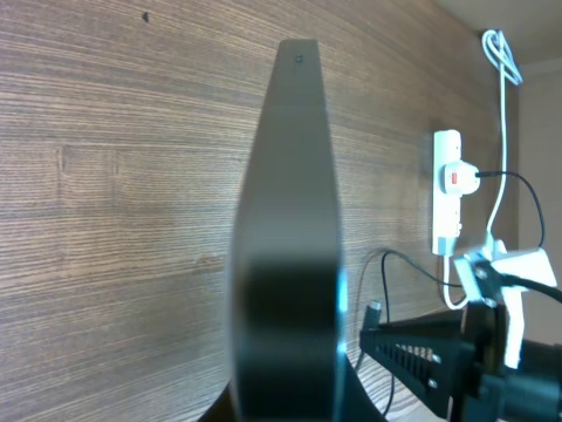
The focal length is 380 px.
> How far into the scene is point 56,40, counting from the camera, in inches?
roughly 10.6 in
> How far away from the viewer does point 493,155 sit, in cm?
roughly 77.1 cm
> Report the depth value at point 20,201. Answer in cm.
roughly 25.7 cm
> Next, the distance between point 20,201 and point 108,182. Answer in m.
roughly 0.056 m
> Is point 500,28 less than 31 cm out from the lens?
no
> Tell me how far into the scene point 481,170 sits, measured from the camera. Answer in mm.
roughly 732 mm
